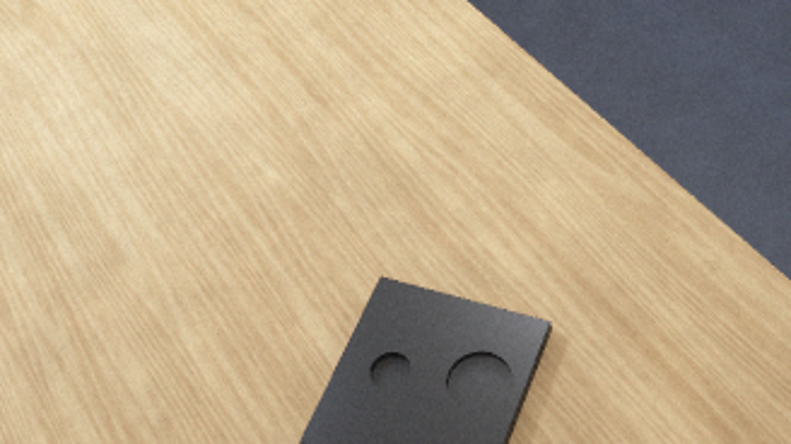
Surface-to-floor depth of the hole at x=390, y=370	0.7 cm
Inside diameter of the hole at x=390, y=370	2.6 cm
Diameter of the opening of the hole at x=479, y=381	4.1 cm
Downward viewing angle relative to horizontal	52 deg
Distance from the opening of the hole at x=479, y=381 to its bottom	0.6 cm
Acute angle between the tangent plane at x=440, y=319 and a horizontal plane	0 deg
